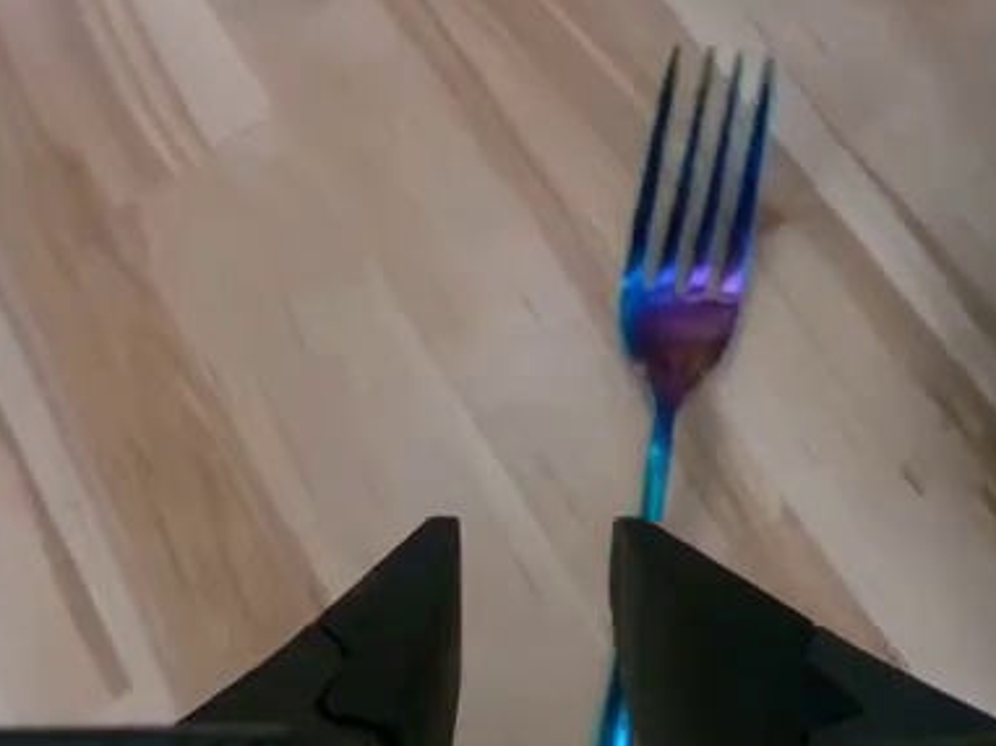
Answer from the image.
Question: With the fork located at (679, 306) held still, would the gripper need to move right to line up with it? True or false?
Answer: True

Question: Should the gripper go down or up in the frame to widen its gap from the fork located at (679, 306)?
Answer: down

